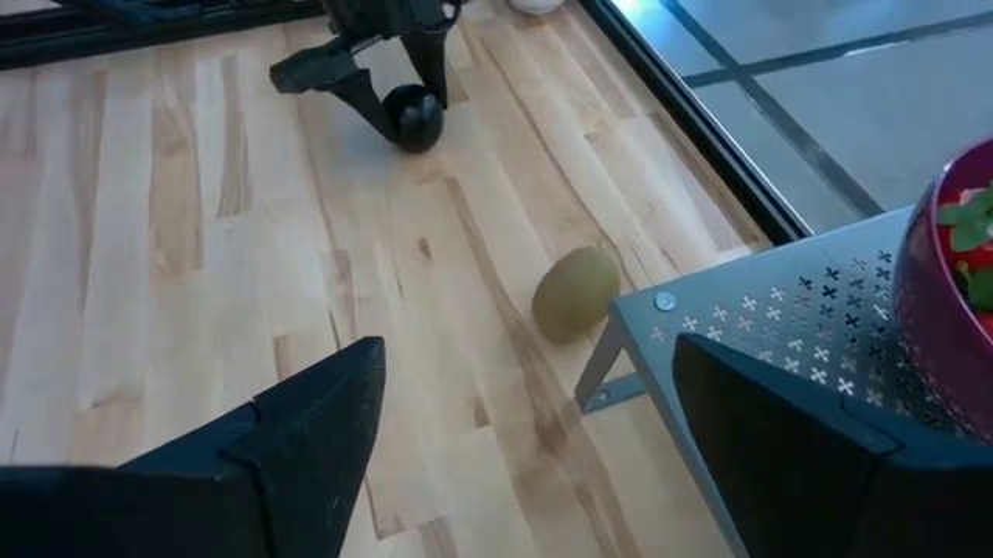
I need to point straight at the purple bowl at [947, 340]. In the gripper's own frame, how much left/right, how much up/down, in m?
0.135 metres to the right / 0.021 metres down
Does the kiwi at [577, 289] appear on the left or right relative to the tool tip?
right
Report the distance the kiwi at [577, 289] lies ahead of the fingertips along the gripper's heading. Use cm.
22.3 centimetres
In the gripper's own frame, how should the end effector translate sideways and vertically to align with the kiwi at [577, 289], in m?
0.046 metres to the right / 0.073 metres down
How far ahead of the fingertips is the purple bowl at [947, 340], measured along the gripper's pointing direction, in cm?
4.9 centimetres
